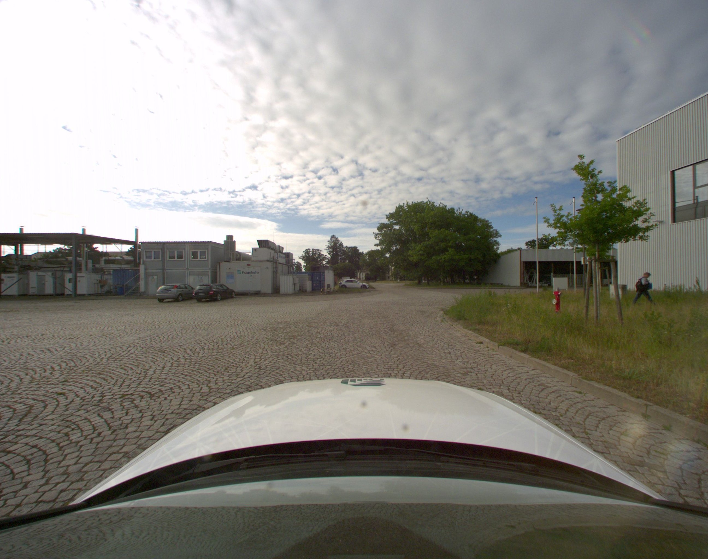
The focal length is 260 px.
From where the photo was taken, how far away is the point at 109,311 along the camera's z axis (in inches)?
623

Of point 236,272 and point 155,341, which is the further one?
point 236,272

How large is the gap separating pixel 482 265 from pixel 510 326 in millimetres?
42968

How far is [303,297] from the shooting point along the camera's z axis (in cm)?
2623

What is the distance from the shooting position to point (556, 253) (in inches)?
1561

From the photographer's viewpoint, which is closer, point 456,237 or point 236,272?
point 236,272

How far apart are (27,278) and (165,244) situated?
62.6 ft

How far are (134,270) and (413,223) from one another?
129 feet

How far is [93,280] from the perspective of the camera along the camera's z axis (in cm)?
3154

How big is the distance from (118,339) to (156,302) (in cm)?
1868

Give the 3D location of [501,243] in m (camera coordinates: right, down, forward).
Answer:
(28.13, -6.75, 52.25)

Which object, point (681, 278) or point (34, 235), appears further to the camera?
point (34, 235)

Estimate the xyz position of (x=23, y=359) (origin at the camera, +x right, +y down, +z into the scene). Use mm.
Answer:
(-6408, 1545, 5052)

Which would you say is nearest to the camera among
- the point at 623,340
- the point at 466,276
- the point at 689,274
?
the point at 623,340

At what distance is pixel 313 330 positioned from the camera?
8.06 metres

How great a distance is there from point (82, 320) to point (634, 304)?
22.7 m

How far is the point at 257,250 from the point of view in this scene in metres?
28.9

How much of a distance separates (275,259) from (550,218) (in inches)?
1143

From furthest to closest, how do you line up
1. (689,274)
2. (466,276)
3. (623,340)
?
(466,276) > (689,274) > (623,340)

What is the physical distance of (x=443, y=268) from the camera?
45255 mm

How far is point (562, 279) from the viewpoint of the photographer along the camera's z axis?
23578 mm

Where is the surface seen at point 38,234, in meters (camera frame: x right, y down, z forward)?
(-34.37, -4.58, 28.41)

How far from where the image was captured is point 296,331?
25.9 ft
